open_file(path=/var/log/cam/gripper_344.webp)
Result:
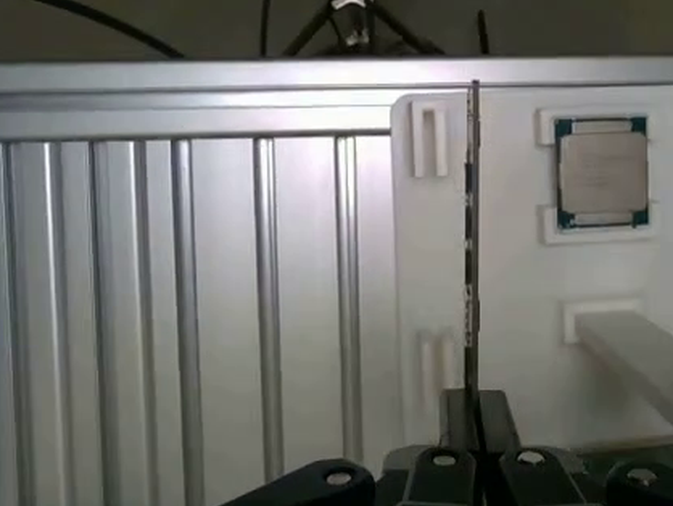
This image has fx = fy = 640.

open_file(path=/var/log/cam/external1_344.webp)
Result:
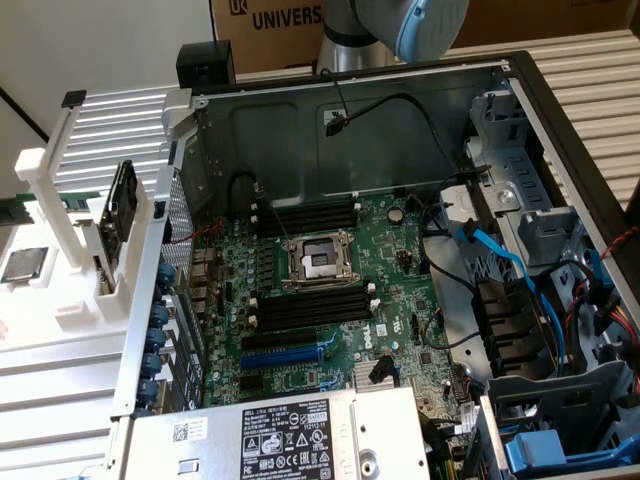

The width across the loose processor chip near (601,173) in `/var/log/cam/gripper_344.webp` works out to 4 centimetres.
